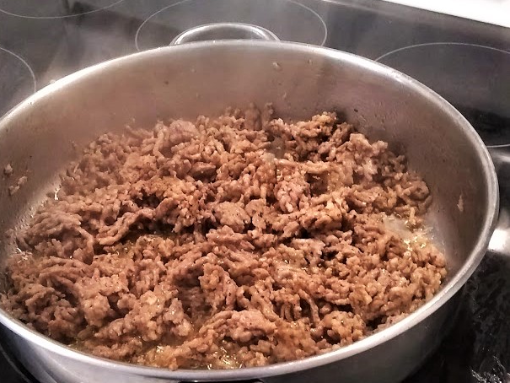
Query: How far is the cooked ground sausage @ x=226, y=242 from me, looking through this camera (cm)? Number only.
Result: 54.1
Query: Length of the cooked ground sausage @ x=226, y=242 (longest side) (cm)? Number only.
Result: 25.5
